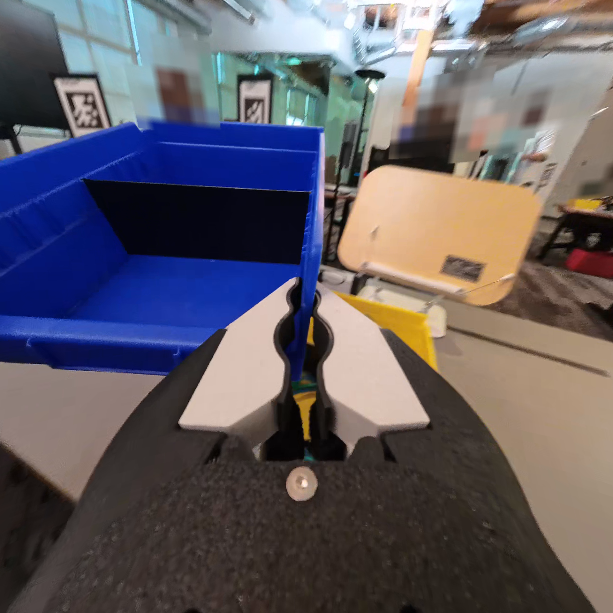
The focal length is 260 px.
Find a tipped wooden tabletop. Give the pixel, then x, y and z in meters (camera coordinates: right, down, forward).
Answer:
(434, 232), at (0.265, -0.153, 0.531)

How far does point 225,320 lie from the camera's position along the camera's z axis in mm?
208

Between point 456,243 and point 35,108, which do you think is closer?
point 456,243

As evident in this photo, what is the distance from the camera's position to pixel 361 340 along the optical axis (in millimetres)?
90

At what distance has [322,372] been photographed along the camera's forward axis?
7.8cm

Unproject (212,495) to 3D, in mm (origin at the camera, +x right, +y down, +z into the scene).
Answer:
(-17, 35, 48)

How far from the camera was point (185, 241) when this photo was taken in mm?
252

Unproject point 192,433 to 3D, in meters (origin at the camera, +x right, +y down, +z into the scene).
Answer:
(-0.028, 0.031, 0.062)

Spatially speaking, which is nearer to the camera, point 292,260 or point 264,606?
point 264,606

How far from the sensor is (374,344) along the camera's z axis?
0.289ft

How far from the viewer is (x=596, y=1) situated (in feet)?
11.52

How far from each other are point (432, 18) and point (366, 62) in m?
1.63

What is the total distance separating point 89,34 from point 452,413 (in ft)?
21.47

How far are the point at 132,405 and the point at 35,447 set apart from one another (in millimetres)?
98

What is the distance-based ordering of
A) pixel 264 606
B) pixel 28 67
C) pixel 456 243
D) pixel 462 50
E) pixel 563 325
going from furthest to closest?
1. pixel 462 50
2. pixel 28 67
3. pixel 563 325
4. pixel 456 243
5. pixel 264 606

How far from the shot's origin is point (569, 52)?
410.4 centimetres

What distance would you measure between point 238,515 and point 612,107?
7848mm

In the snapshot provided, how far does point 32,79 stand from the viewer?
2.51 meters
